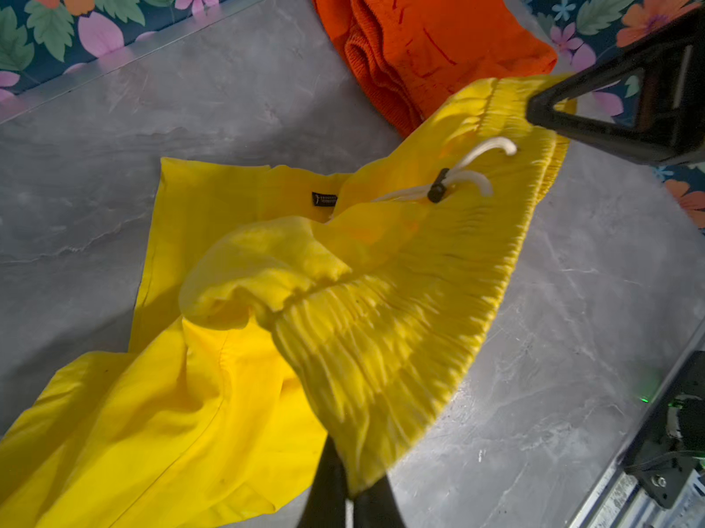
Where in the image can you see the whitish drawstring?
[474,174]

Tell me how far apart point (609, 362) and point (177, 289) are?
53.2cm

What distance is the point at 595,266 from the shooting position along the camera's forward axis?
0.41m

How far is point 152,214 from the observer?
1.028ft

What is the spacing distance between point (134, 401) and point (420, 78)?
0.43 m

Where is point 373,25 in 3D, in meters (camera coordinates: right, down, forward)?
(0.025, -0.263, 0.350)

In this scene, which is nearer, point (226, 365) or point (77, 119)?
point (226, 365)

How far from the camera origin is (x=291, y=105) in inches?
14.49

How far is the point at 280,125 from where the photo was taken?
360 mm

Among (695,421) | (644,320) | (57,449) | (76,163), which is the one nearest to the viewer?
(57,449)

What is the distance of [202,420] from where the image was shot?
236 millimetres

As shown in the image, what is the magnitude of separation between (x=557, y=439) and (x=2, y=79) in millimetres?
722

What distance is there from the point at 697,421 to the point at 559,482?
187 mm

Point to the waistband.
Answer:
[382,365]

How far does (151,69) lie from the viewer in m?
0.34

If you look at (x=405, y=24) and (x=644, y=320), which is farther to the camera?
(x=644, y=320)

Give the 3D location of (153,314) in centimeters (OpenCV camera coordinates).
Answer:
(-19.8, 4.7, 29.3)

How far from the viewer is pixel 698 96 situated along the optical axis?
0.453ft

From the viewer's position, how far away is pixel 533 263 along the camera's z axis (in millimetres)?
392
